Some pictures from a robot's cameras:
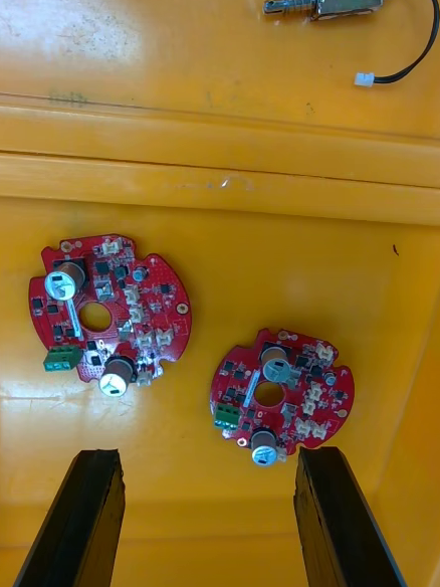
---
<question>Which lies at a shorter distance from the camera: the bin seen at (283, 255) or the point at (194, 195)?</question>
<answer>The point at (194, 195)</answer>
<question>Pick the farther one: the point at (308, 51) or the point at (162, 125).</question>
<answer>The point at (308, 51)</answer>
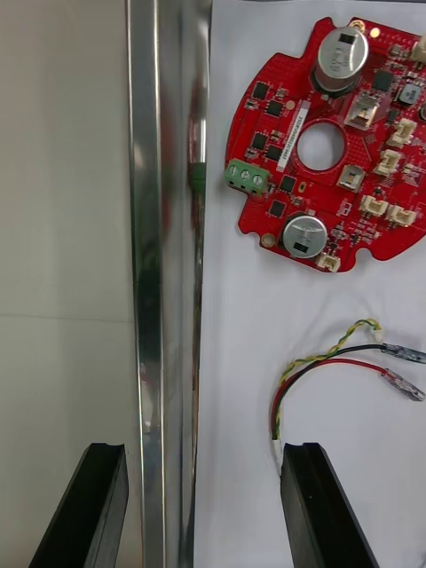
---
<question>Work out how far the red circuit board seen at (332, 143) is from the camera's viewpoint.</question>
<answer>13.8 centimeters</answer>
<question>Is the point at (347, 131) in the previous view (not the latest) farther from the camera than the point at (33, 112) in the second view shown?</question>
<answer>Yes</answer>
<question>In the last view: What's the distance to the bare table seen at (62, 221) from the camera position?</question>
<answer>15.9 centimeters</answer>
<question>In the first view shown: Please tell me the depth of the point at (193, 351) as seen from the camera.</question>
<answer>24.8 centimeters</answer>
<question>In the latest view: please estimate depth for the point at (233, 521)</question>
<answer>19.4 centimeters</answer>
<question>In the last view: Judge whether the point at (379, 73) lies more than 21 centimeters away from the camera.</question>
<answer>No</answer>
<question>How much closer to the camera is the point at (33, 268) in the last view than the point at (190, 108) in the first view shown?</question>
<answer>2.7 centimeters</answer>
